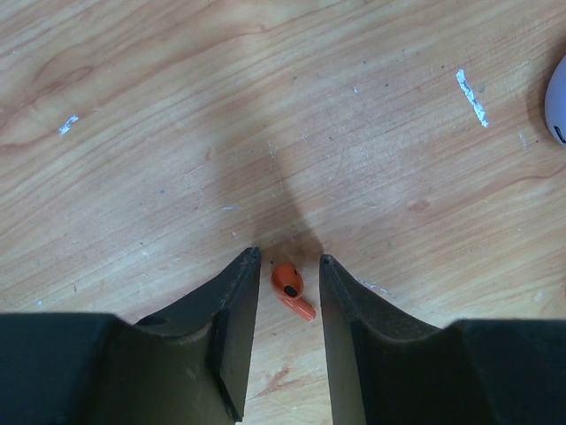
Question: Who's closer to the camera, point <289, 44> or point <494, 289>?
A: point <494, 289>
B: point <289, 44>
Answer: B

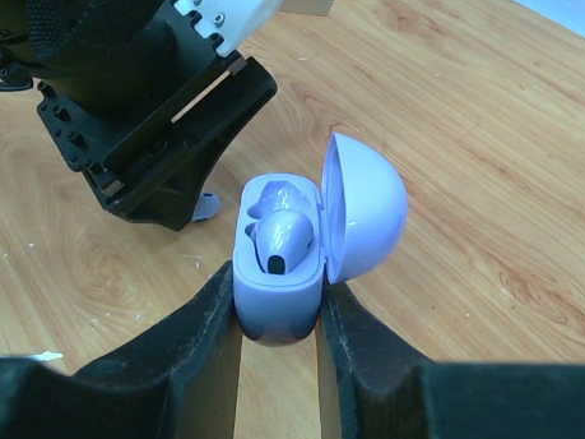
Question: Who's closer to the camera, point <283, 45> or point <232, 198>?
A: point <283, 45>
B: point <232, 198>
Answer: B

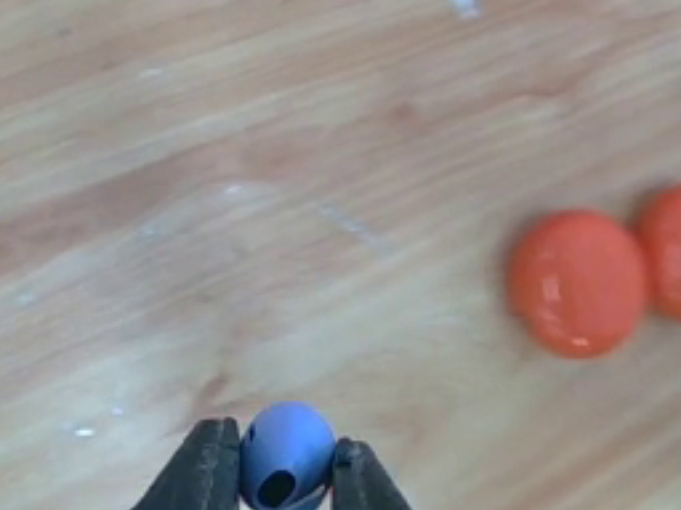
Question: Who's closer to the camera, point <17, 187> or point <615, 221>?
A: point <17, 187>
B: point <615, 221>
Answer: A

